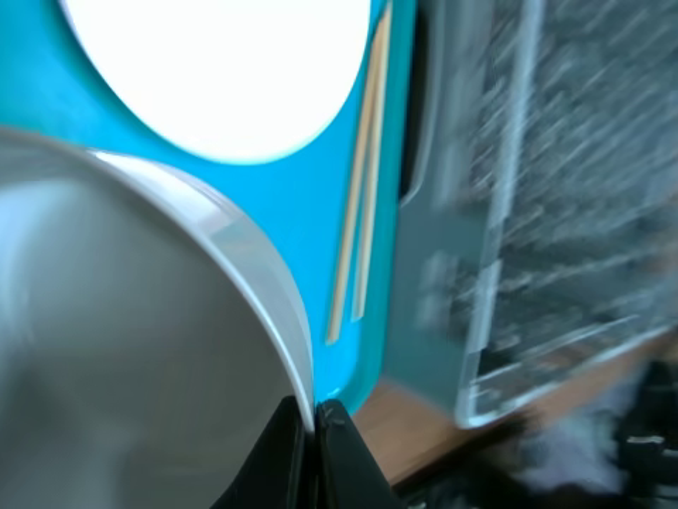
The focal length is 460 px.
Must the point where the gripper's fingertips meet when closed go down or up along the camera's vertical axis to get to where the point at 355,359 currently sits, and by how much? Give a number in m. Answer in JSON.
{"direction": "down", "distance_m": 0.058}

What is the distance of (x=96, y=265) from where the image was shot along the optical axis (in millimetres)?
138

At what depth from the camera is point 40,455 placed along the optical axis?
128 millimetres

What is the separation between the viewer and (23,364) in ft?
0.435

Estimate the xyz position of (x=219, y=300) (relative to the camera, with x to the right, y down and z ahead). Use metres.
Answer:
(-0.039, 0.015, 0.148)

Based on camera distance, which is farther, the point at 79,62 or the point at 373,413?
the point at 373,413

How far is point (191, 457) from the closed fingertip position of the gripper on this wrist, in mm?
70

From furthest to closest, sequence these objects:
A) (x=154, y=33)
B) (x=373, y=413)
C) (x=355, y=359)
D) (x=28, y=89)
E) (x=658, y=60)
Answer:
(x=658, y=60)
(x=373, y=413)
(x=355, y=359)
(x=154, y=33)
(x=28, y=89)

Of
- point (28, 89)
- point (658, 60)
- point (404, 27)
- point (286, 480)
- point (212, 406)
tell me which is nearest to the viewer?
point (286, 480)

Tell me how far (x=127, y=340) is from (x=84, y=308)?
0.017 m

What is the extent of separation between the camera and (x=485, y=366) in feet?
1.263

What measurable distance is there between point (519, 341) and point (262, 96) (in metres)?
0.346

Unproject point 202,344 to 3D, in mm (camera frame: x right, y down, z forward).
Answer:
(-45, 30, 149)

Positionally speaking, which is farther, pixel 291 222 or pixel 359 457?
pixel 291 222

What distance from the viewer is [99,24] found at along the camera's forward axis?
21.2 cm

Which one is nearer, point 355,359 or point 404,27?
point 404,27

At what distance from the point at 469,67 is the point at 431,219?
0.111m

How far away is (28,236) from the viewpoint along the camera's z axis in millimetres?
124

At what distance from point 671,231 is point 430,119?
55.2 cm

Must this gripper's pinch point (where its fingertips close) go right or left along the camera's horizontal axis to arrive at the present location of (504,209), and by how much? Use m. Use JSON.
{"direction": "right", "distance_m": 0.120}

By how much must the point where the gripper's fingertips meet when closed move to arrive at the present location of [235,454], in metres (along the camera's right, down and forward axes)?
(-0.026, 0.029, 0.047)

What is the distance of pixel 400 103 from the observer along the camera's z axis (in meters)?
0.358

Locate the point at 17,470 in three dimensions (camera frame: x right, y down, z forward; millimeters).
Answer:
(-90, 60, 122)

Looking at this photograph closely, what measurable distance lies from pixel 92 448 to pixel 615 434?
1.205 ft

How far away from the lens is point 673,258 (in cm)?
72.7

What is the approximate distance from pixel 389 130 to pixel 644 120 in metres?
0.387

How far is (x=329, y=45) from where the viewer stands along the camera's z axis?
30.6 cm
